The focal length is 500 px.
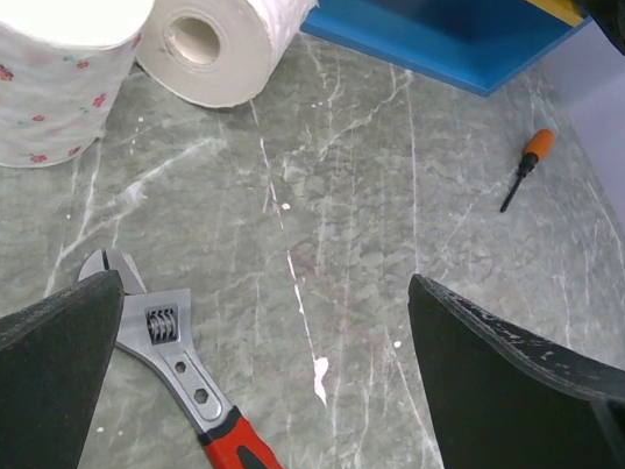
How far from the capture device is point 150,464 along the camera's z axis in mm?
273

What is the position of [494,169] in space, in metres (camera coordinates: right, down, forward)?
(0.217, -0.079, 0.614)

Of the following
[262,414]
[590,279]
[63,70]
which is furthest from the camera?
[590,279]

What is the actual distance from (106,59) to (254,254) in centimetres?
17.3

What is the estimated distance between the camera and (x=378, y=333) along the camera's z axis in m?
0.41

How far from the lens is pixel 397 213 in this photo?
47.8 centimetres

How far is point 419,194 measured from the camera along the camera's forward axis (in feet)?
1.67

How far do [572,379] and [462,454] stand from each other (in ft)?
0.14

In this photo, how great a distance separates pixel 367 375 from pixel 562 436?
31.9 cm

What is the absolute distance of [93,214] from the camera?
310mm

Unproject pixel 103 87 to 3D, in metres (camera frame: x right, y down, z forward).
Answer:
(-0.113, -0.079, 0.263)

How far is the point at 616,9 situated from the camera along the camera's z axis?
465 mm

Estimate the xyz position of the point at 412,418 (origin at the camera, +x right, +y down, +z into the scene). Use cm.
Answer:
(7.6, 14.1, 39.1)

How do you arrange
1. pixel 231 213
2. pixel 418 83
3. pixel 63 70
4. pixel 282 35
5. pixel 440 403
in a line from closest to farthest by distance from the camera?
pixel 440 403, pixel 63 70, pixel 282 35, pixel 231 213, pixel 418 83

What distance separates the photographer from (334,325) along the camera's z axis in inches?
15.12

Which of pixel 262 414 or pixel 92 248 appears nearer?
pixel 92 248

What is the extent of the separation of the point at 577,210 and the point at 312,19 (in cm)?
44.5

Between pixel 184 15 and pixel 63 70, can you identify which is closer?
pixel 63 70

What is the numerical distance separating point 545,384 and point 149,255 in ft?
0.92

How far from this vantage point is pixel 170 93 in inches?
15.02

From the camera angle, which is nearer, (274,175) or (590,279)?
(274,175)

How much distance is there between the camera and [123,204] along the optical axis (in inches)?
12.75

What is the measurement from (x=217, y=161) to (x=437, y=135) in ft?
0.95
